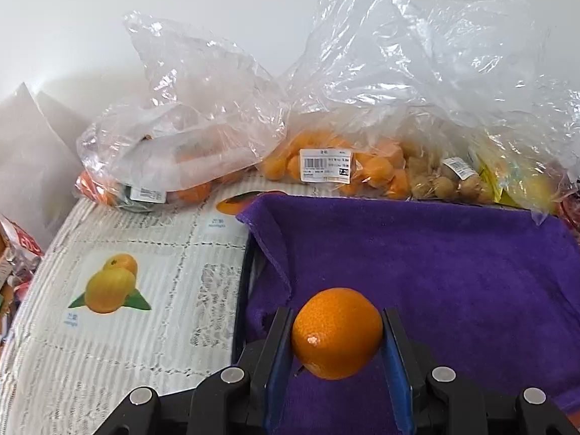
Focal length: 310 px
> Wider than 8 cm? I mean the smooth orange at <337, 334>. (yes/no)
No.
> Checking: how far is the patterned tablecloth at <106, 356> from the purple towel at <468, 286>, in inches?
12.2 in.
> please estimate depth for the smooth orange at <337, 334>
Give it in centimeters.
9.6 cm.
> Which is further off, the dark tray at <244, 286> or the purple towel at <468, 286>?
The purple towel.
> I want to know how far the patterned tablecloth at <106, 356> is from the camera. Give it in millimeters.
173 mm.
